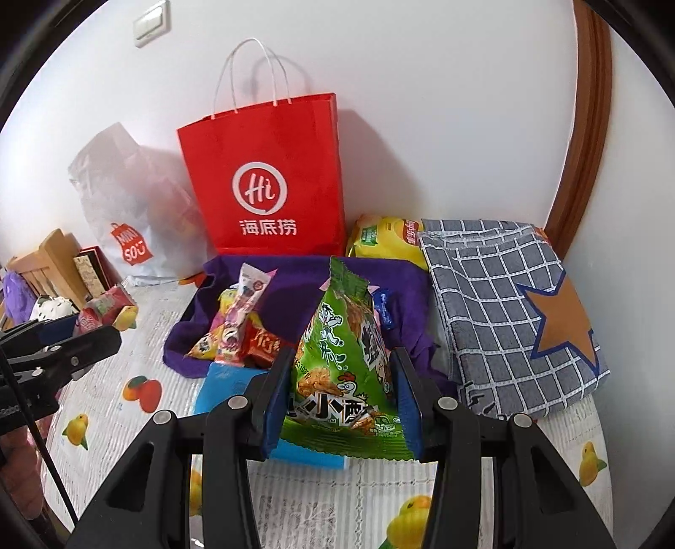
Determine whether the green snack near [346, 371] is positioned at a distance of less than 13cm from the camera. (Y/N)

Y.

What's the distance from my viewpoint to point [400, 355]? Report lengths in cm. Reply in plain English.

10.6cm.

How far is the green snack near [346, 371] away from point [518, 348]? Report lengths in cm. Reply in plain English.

Looks like 29.3cm.

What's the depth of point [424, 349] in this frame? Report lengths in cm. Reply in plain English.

Roughly 27.3cm from the viewpoint.

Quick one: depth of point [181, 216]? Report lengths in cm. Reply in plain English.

Estimated at 37.5cm.

